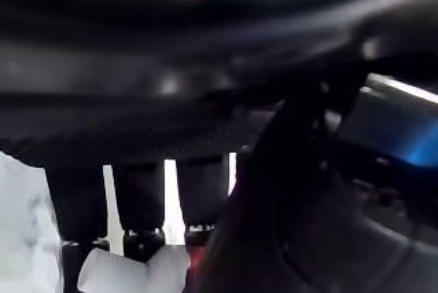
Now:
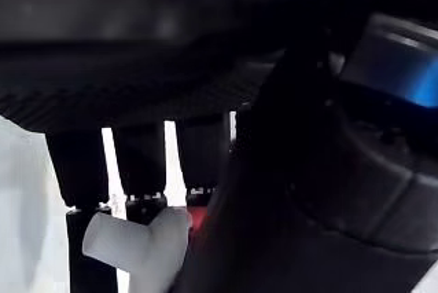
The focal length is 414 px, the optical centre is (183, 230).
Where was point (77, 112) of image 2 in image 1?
on the gripper
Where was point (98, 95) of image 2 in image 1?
on the gripper
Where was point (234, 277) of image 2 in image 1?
on the gripper
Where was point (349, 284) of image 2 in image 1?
on the gripper
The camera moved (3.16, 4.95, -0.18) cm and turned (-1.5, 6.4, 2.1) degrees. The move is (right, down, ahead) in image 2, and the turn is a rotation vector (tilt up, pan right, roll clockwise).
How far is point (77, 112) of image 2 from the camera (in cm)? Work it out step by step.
Same point in image 1: it moves with the camera, so can't triangulate
Depth ≈ 8.5 cm
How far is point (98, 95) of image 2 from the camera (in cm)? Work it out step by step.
Same point in image 1: it moves with the camera, so can't triangulate
Depth ≈ 7.8 cm
